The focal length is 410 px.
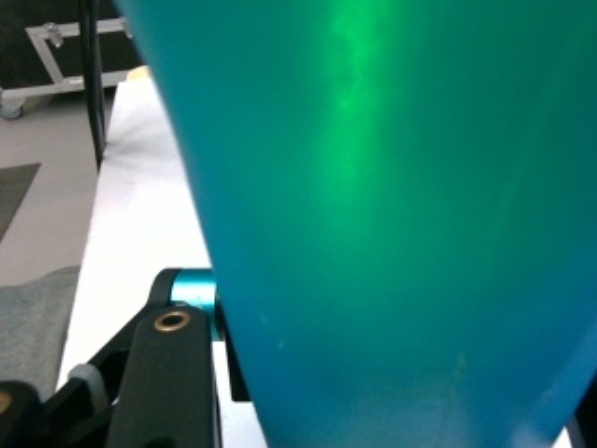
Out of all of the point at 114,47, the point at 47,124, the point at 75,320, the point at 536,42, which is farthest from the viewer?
the point at 47,124

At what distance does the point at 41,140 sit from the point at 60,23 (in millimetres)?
439

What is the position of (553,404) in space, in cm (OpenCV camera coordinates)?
(4.1, 2.9, 6.2)

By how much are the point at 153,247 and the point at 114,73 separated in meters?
1.65

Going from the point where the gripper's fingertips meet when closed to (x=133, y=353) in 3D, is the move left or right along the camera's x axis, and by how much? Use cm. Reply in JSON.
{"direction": "left", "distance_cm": 4.5}

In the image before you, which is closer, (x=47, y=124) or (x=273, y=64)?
(x=273, y=64)

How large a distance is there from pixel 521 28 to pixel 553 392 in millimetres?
55

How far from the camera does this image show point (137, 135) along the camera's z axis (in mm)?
352

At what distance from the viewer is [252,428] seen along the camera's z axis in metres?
0.17

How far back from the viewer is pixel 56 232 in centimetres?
123.5

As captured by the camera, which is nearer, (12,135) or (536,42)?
(536,42)

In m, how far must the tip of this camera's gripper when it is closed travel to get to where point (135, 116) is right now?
0.33

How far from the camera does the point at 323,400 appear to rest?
64 millimetres

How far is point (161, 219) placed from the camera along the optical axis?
27.0cm

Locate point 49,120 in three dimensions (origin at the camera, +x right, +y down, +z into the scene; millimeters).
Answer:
(-1028, -430, 1755)

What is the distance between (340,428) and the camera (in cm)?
6.6

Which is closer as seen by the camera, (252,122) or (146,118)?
(252,122)

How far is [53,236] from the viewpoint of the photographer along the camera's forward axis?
4.011 ft

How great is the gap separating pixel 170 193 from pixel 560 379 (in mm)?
269

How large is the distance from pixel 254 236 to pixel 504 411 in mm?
48

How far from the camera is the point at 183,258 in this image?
244 millimetres

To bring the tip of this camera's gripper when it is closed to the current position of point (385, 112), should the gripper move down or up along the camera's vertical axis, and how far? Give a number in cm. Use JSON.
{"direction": "up", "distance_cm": 1.7}

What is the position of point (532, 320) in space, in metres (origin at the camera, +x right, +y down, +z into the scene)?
(0.030, 0.012, 0.050)

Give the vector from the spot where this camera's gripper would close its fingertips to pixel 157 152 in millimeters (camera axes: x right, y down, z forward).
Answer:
(-128, -63, 218)

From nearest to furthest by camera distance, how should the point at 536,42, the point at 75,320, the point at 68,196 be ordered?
the point at 536,42
the point at 75,320
the point at 68,196

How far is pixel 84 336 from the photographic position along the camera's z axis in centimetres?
21.1

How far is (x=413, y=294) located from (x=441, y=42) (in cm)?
2.8
